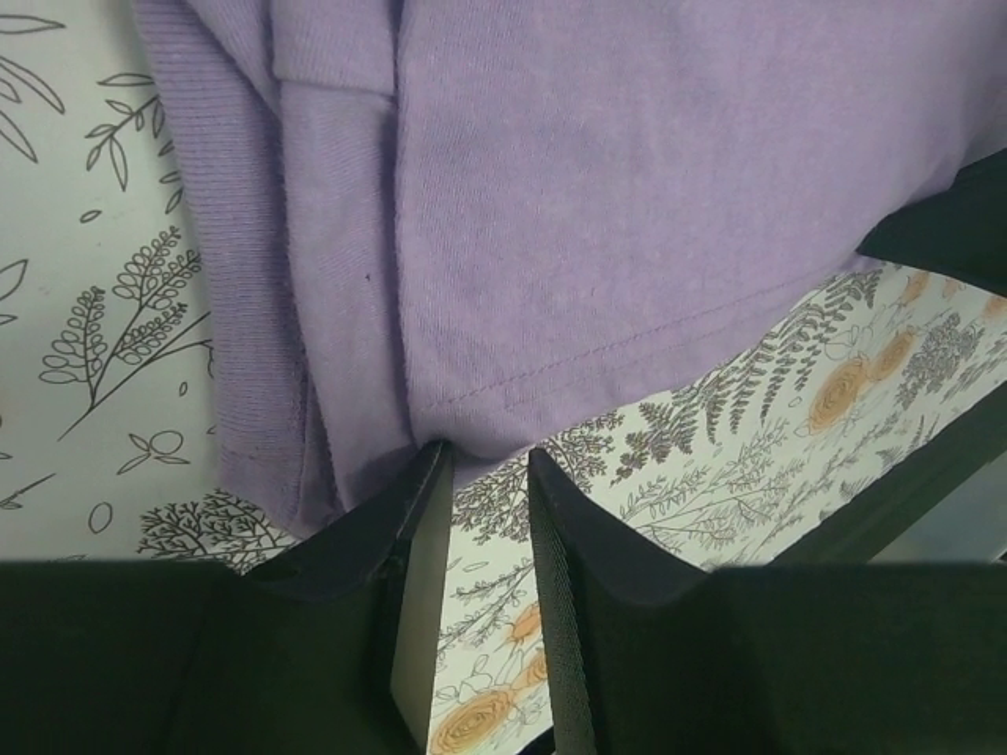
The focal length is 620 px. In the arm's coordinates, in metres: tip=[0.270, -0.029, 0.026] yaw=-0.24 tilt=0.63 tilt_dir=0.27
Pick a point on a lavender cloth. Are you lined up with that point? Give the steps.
Lavender cloth: at (532, 211)
Where the gripper would land if lowered straight down: (485, 457)
Gap right in the image ~ 0.010 m
Gap up in the image ~ 0.058 m
Image right, in the arm's axes = (cos(yaw), sin(yaw)) = (cos(-0.24), sin(-0.24)) = (0.971, -0.238)
Image up, in the arm's axes = (-sin(yaw), cos(yaw)) = (0.238, 0.971)
Move = gap right * image right + gap up * image up = 0.010 * (0.971, -0.238) + 0.058 * (0.238, 0.971) = (0.024, 0.054) m
Goal = tip + move = (0.270, -0.029) + (0.024, 0.054) = (0.294, 0.025) m
Distance to move = sqrt(0.024**2 + 0.054**2) = 0.059 m
Lined up (within 0.02 m)? 0.059 >= 0.02, so no
